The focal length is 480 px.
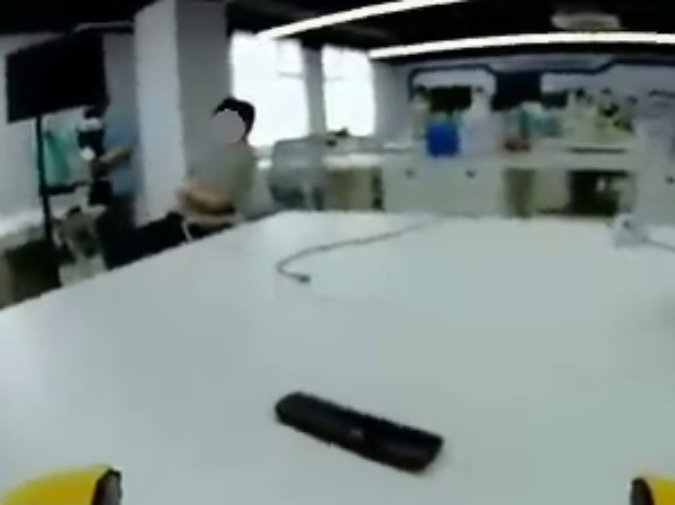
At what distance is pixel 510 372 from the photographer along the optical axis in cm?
43.1

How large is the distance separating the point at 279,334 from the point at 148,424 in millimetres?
219

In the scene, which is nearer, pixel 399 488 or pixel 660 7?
pixel 399 488

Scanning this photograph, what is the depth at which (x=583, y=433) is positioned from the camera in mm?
322

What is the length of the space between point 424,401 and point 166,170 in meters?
3.964

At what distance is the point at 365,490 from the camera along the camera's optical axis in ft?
1.000

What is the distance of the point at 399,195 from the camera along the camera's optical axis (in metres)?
2.969

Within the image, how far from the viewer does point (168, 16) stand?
142.48 inches

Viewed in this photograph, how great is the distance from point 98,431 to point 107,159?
7.910 feet

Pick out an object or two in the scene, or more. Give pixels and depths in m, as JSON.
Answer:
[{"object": "remote control", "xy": [356, 431], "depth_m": 0.352}]

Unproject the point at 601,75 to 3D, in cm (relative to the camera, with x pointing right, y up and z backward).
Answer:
(273.3, 185.9, -421.7)

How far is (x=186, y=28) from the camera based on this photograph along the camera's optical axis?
371.3 centimetres

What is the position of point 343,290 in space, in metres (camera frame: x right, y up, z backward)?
(0.008, -0.058, -0.716)

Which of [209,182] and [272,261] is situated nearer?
[272,261]

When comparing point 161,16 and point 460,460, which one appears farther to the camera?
point 161,16

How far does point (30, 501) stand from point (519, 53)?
5.505m

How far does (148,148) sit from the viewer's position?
4.013m

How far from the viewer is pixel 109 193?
2.571 meters
